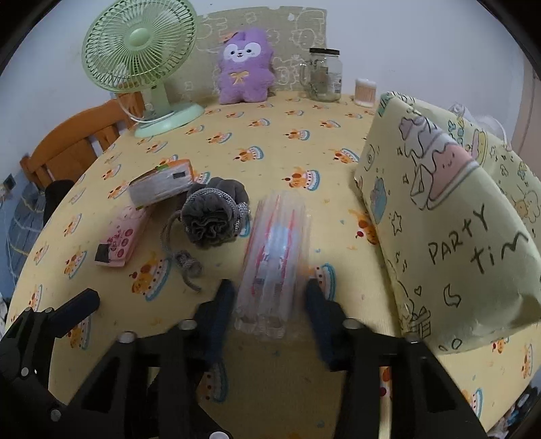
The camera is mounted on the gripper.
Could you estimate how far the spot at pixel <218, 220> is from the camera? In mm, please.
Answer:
128 millimetres
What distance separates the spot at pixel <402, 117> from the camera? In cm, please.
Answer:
8.5 centimetres
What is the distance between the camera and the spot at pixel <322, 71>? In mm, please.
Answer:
355 millimetres
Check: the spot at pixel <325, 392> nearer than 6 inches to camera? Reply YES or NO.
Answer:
YES
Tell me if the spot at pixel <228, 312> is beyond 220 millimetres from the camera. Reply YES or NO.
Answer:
NO
